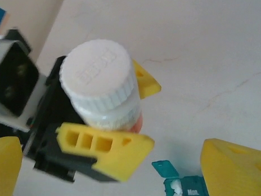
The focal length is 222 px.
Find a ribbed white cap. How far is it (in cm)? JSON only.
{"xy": [96, 74], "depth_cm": 11.8}
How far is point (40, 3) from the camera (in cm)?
78.9
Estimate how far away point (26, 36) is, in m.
0.767
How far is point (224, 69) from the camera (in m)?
0.360
